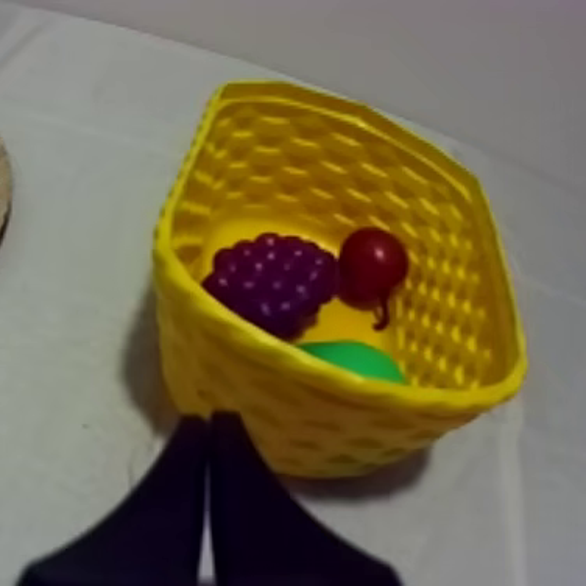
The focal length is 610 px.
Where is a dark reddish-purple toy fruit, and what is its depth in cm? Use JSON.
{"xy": [271, 279], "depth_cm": 31.8}
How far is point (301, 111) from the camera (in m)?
0.365
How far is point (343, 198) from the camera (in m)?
0.405
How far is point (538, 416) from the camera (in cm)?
37.3
